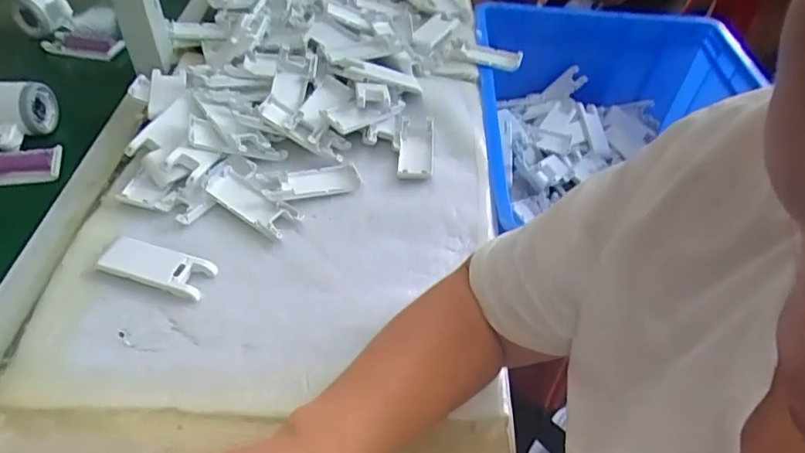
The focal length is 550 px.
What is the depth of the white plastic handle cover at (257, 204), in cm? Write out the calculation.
Endpoints: (219, 168), (298, 220)
True size ≈ 9.6 cm
Size in the image = √((298 − 219)² + (220 − 168)²) = 95 px
Distance = focal length × true size ÷ size in the image = 550 × 9.6 ÷ 95 = 55.6 cm
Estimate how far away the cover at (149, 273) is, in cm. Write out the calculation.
Endpoints: (97, 260), (201, 295)
True size ≈ 9.9 cm
Size in the image = √((201 − 97)² + (295 − 260)²) = 110 px
Distance = focal length × true size ÷ size in the image = 550 × 9.9 ÷ 110 = 49.5 cm
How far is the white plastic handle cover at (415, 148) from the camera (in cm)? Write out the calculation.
Endpoints: (417, 117), (414, 179)
True size ≈ 7.0 cm
Size in the image = √((417 − 414)² + (179 − 117)²) = 62 px
Distance = focal length × true size ÷ size in the image = 550 × 7.0 ÷ 62 = 62.1 cm
